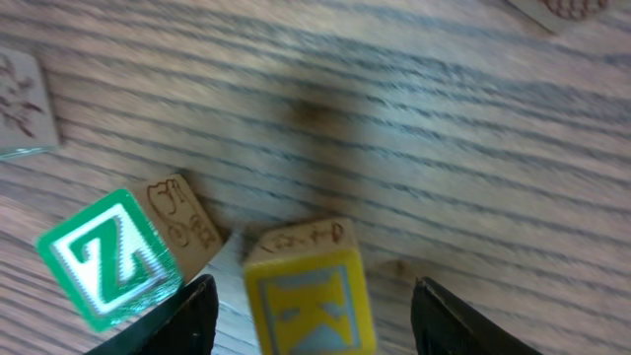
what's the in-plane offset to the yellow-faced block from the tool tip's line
left 0.001 metres, up 0.015 metres
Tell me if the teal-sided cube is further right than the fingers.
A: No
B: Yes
A
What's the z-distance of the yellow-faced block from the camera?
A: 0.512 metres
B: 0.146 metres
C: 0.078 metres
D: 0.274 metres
C
